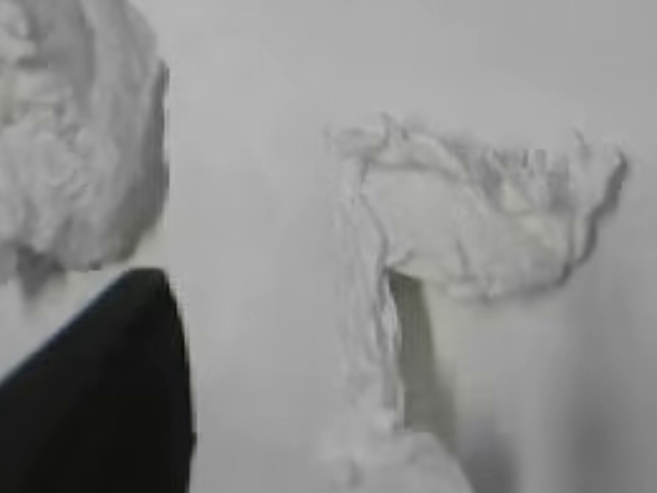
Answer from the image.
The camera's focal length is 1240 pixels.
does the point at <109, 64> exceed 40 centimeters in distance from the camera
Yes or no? No.
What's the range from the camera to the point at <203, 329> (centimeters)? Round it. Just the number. 28
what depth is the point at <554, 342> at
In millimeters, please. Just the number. 263
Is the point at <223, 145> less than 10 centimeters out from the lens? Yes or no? No.
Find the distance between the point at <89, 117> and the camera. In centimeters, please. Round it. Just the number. 28
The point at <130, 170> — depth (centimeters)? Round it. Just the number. 28
